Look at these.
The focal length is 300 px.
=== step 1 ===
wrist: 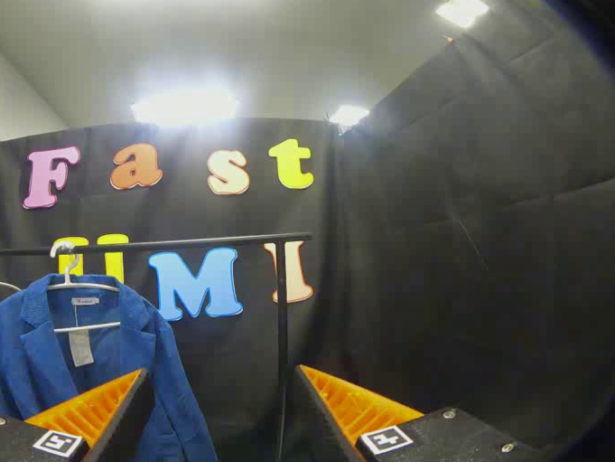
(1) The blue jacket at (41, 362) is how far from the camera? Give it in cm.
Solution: 26.5
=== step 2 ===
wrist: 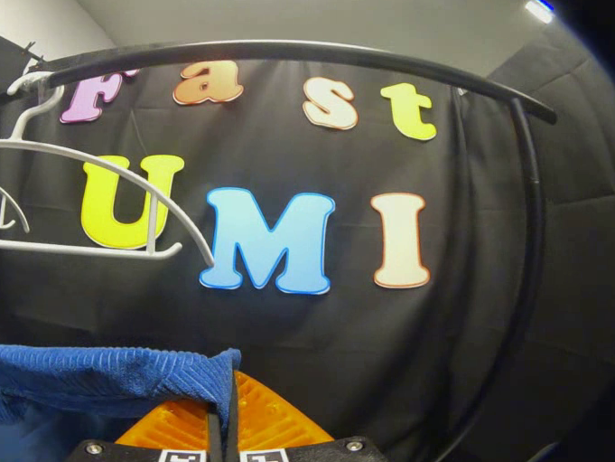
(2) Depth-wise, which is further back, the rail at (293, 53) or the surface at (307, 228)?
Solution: surface at (307, 228)
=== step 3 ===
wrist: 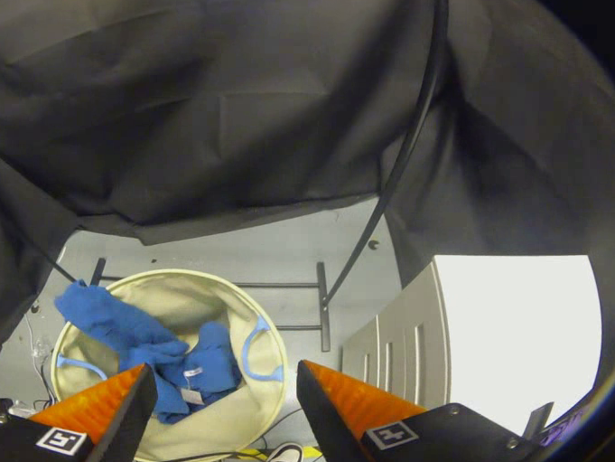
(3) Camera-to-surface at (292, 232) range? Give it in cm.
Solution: 115.6
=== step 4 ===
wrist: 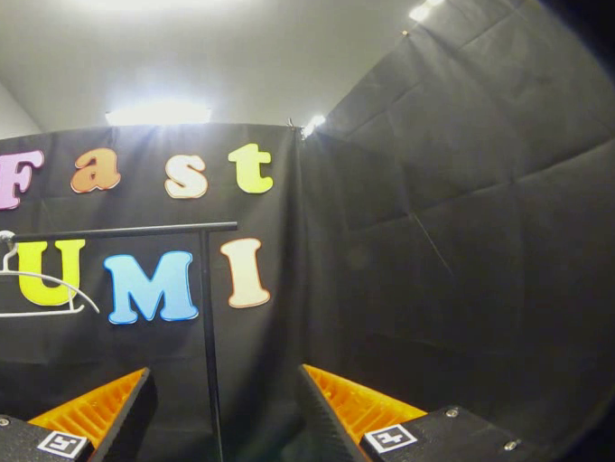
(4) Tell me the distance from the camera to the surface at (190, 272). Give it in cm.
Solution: 100.7
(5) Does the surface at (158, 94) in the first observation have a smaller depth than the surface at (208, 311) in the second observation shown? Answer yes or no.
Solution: no
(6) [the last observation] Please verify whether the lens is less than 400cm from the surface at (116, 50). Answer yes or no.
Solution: yes
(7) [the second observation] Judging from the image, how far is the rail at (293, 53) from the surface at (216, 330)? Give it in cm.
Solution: 69.6
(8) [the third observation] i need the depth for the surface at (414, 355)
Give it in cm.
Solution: 40.2
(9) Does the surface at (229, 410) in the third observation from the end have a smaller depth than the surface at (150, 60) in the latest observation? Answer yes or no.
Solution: yes
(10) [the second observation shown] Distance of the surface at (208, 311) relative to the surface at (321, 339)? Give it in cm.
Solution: 31.0
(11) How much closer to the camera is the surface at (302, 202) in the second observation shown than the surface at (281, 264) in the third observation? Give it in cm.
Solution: 29.4
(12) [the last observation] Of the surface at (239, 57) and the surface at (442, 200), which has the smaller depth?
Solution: surface at (442, 200)
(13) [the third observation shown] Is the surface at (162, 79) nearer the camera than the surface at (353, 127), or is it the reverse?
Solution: surface at (162, 79)
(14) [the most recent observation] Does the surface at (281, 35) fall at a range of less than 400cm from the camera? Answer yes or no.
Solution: yes
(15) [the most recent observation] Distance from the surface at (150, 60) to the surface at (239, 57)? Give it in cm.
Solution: 82.0
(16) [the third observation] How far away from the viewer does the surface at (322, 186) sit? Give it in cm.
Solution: 112.7
